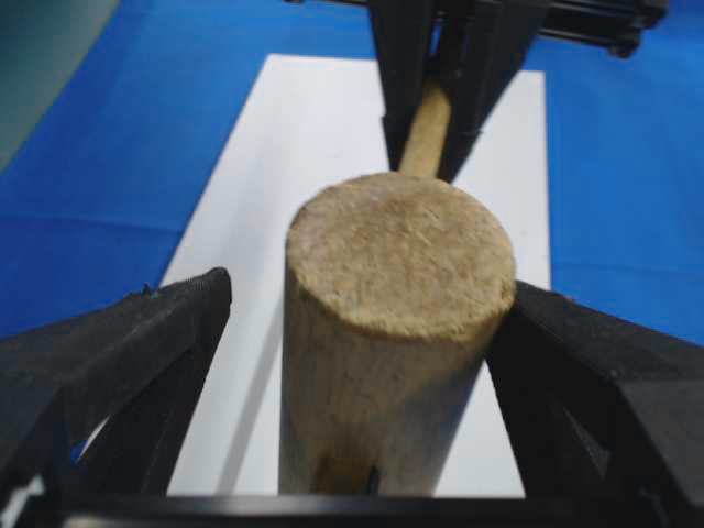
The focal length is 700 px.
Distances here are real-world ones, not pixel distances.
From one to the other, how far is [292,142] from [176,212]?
0.329ft

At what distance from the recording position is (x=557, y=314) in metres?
0.123

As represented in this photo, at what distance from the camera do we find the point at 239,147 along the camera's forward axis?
50.1 centimetres

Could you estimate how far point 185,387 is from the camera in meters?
0.140

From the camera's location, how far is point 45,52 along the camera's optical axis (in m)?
0.545

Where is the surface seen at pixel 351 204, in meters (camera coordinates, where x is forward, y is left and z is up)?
(0.125, -0.002, 0.010)

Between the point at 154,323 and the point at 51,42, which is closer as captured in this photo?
the point at 154,323

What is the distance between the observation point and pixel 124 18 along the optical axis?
641 millimetres

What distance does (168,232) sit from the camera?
1.464 ft

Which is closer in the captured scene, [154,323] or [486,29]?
[154,323]

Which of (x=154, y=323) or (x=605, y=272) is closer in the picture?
(x=154, y=323)

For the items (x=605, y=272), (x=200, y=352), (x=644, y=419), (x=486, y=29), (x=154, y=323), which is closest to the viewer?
(x=644, y=419)

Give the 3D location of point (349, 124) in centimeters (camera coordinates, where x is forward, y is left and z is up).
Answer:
(51.4, -0.7, 9.9)

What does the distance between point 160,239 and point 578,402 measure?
373 mm

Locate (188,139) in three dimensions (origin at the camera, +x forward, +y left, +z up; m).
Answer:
(0.512, 0.111, 0.089)

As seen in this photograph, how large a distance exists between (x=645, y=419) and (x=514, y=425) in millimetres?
48

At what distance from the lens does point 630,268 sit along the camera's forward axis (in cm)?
41.2

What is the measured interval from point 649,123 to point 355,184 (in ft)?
1.462

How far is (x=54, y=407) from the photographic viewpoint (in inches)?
3.56

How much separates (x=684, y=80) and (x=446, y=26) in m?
0.397

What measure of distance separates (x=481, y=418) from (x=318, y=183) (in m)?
0.200

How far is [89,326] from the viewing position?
0.383ft

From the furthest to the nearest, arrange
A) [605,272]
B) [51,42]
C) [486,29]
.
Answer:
[51,42], [605,272], [486,29]
